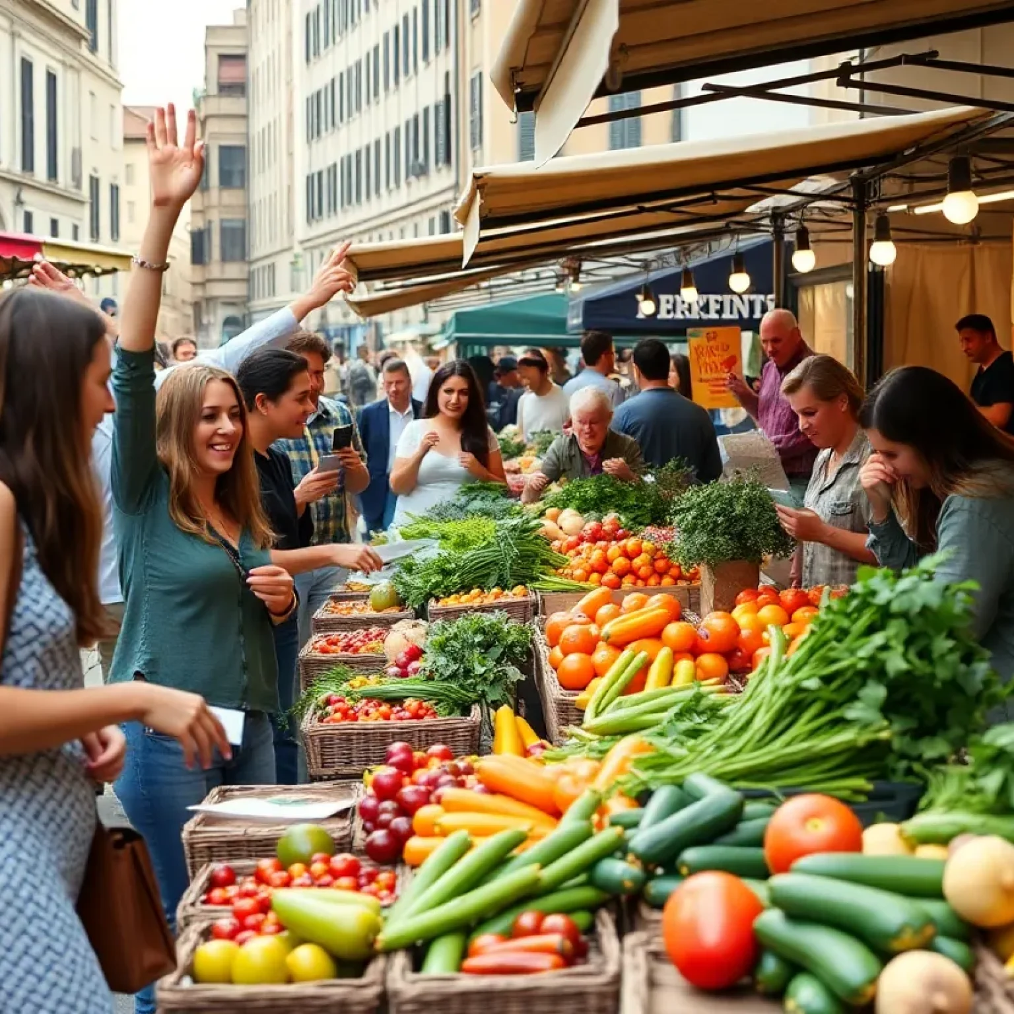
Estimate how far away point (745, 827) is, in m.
2.90
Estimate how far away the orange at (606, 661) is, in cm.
496.5
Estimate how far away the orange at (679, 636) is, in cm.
495.7
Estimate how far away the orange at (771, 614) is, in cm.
513.3
